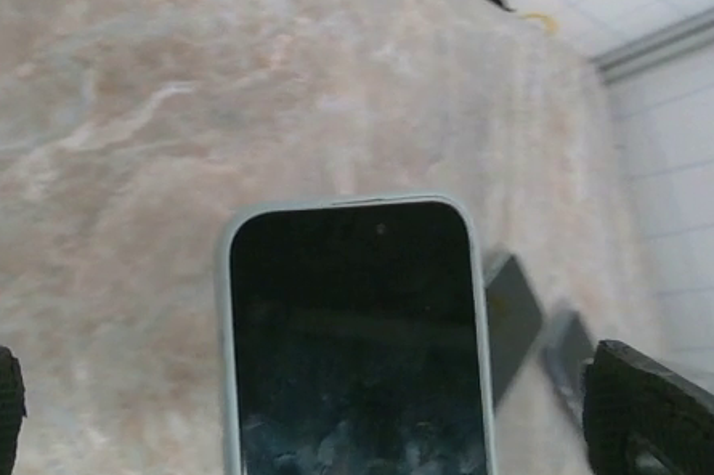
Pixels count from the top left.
Along the approach direction, how far must the gripper still advance to reach the pale-rimmed phone @ (355, 347) (inches)? Return JSON.
Answer:
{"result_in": 2.1}
Quick sanity check: is the phone case @ (223, 291) closer than 5.7 inches to the end effector tips? Return JSON.
Answer:
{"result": true}
Measure the sideways offset of the pale-rimmed phone @ (355, 347) from the jaws. (Unit: inches) Return JSON. Use signs: + is left.
Answer:
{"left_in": -0.6}
